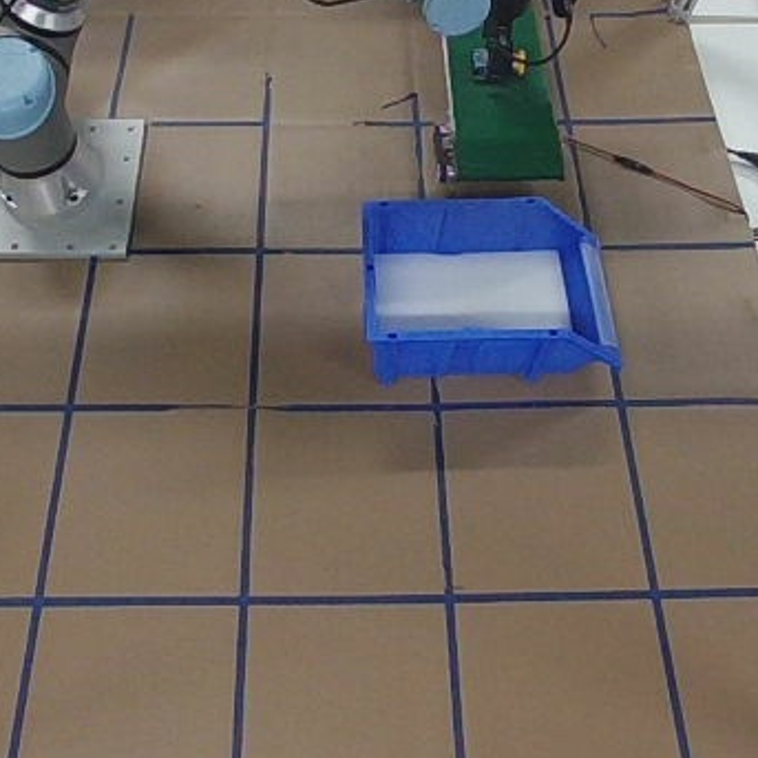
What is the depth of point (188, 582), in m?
0.957
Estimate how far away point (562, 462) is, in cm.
102.4
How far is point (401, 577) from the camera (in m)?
0.956
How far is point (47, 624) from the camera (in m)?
0.933
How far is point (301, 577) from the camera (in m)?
0.956
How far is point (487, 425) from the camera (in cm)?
104.9
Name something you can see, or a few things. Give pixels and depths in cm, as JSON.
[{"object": "white foam pad right bin", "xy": [416, 290], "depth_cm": 111.4}, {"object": "red black wire pair", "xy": [637, 169], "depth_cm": 124.5}]
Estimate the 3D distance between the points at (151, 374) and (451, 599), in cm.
47.5
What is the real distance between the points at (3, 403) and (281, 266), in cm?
41.4
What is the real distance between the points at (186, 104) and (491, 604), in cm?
87.1
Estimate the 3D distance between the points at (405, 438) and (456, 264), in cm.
25.8
